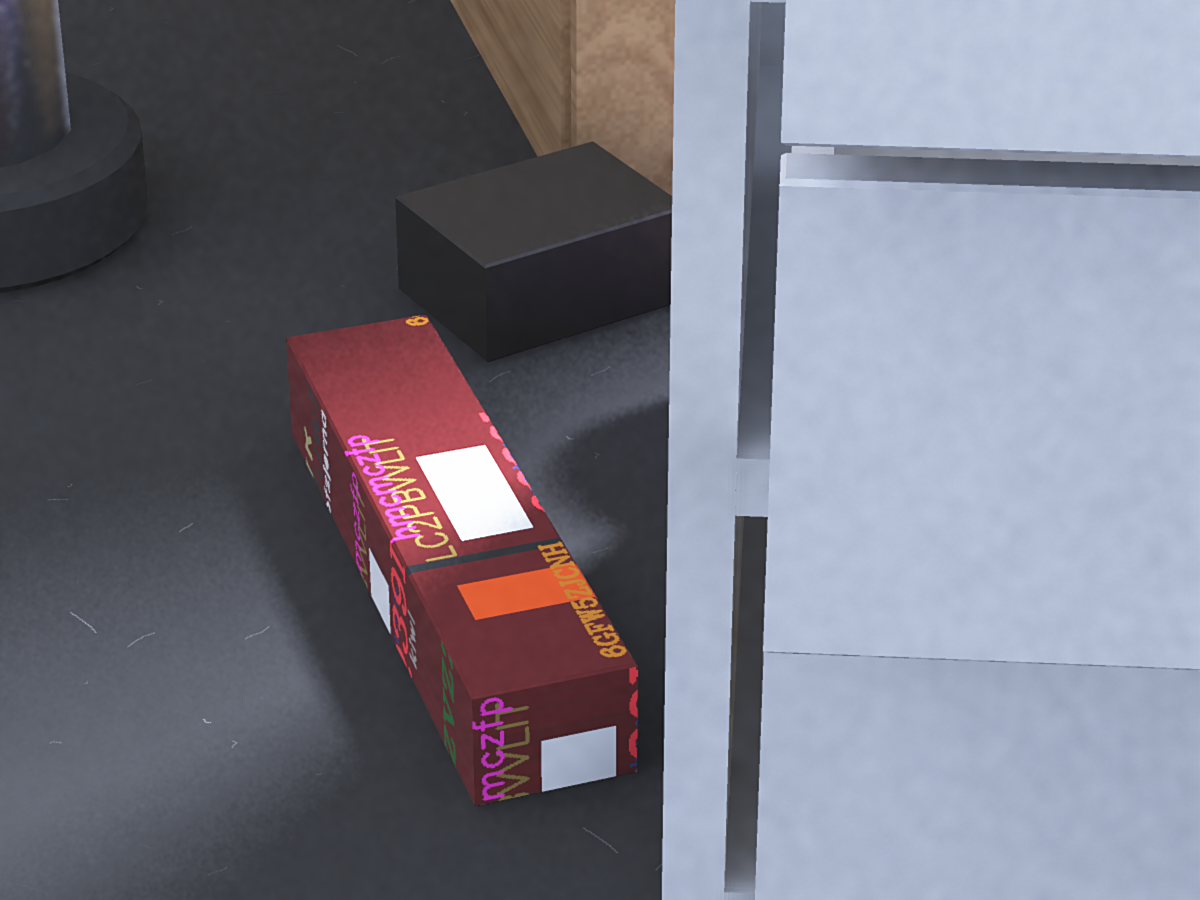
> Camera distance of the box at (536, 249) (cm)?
The camera is 94.0 cm from the box at (536, 249).
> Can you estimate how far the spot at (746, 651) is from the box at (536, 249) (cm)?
My estimate is 19.4 cm.
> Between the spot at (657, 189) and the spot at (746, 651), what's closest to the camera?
The spot at (746, 651), I think.
